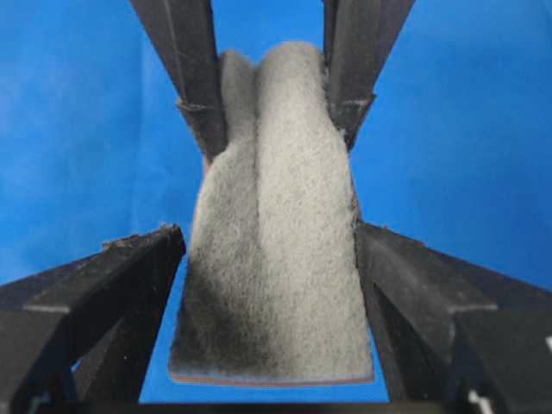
Question: Kindly provide the distance between the surface at (x=463, y=26) and the surface at (x=345, y=295).
1. 33.2 cm
2. 64.9 cm
3. 17.0 cm
4. 126.8 cm
Answer: 1. 33.2 cm

Question: 20 cm: is the surface at (x=486, y=89) farther than that from the camera?
1. Yes
2. No
Answer: 1. Yes

Question: is the surface at (x=463, y=26) more distant from the lens than the surface at (x=317, y=201)
1. Yes
2. No
Answer: 1. Yes

Question: depth of the surface at (x=475, y=47)
1. 6.3 cm
2. 40.4 cm
3. 11.7 cm
4. 21.7 cm
Answer: 2. 40.4 cm

Question: Determine whether the surface at (x=313, y=246) is located at a distance greater than 10 cm from the camera.
1. No
2. Yes
Answer: 2. Yes

Question: The surface at (x=345, y=295) is how far from the camera?
1. 15.2 cm
2. 27.0 cm
3. 48.0 cm
Answer: 1. 15.2 cm

